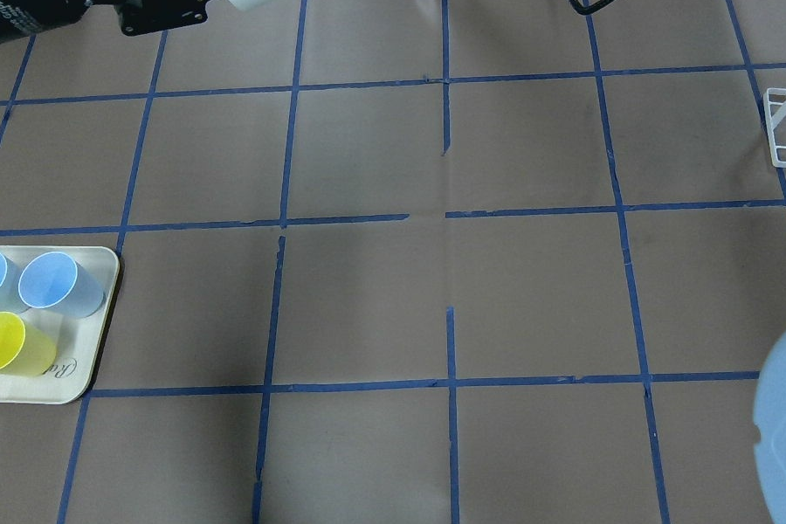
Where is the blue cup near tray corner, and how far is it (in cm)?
(52, 280), 83.1 cm
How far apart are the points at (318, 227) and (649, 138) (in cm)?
51.1
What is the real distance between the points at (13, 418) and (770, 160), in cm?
110.3
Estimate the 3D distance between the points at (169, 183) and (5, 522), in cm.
48.2
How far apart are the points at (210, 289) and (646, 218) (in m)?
0.62
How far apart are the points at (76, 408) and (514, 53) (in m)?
0.82
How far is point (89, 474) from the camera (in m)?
0.77
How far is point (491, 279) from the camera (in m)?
0.84
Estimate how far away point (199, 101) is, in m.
0.99
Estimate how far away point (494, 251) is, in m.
0.86
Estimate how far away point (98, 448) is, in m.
0.77
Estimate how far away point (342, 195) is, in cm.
90.7
